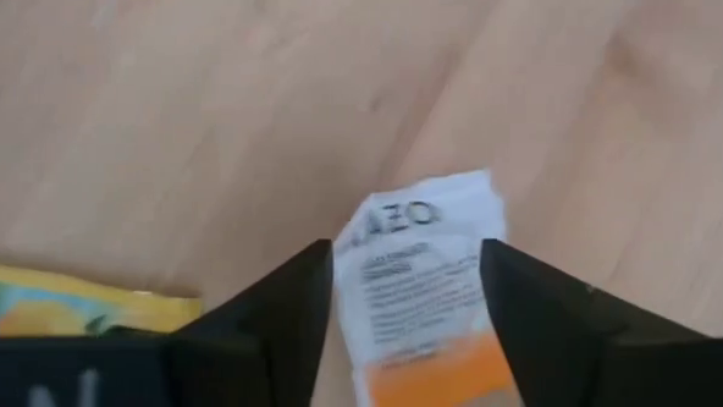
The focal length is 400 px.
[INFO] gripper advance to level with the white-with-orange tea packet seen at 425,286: 21 mm
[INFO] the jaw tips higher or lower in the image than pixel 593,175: lower
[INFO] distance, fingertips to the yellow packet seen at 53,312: 108 mm
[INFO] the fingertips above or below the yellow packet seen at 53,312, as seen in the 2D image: above
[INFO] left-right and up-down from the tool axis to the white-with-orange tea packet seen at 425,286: right by 8 mm, down by 23 mm
